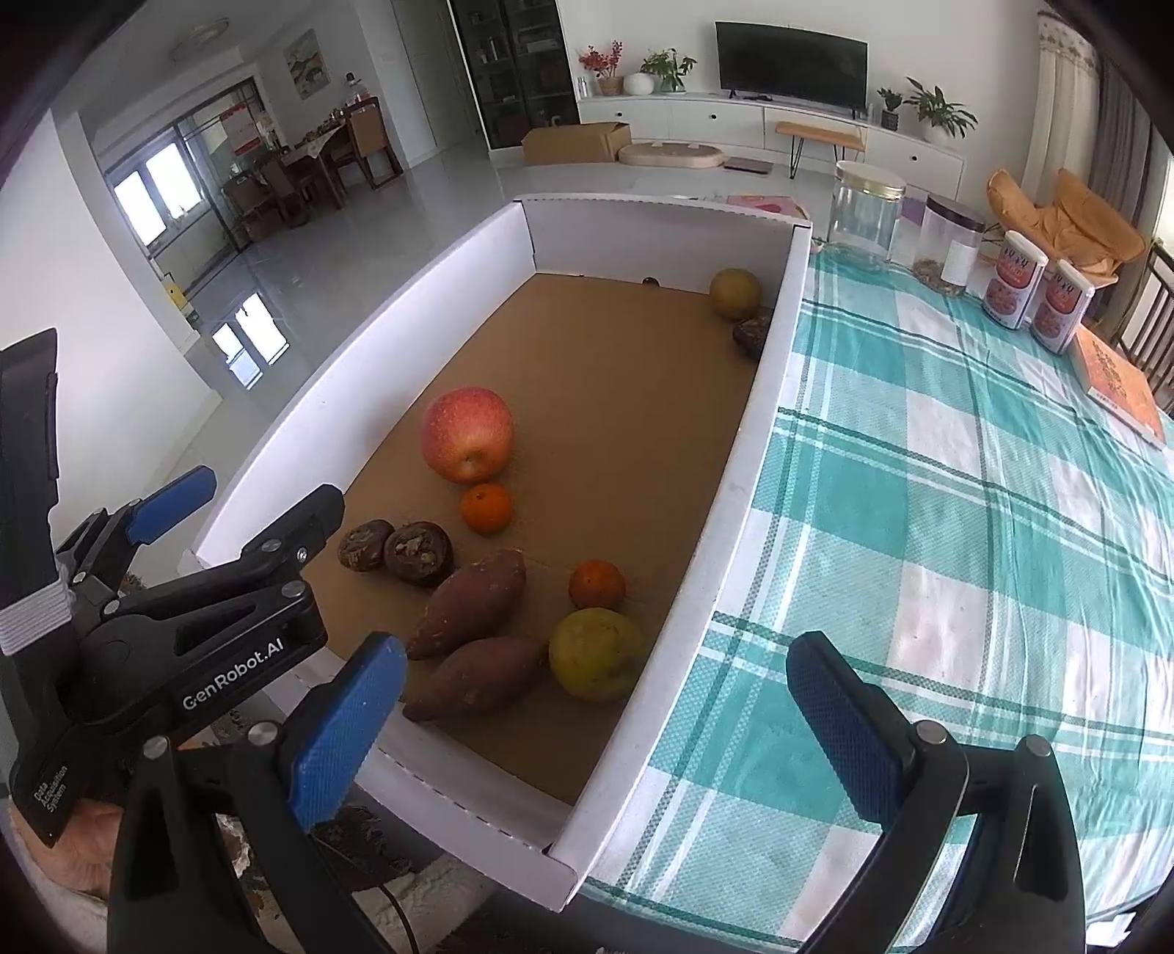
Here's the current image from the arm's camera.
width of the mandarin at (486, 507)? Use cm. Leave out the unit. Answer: 3.7
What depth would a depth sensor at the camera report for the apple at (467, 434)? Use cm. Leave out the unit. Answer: 27.7
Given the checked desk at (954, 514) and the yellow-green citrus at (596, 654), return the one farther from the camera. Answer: checked desk
